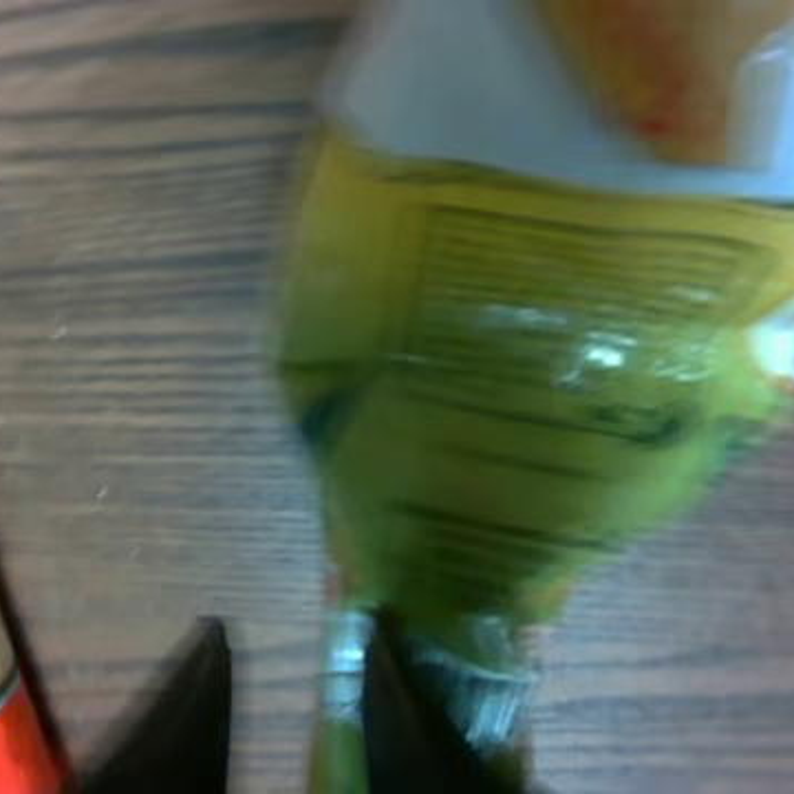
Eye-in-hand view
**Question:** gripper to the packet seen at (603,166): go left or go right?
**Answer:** right

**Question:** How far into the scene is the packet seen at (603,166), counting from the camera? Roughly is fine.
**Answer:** 93 mm

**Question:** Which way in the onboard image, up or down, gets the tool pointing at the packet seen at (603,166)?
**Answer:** up

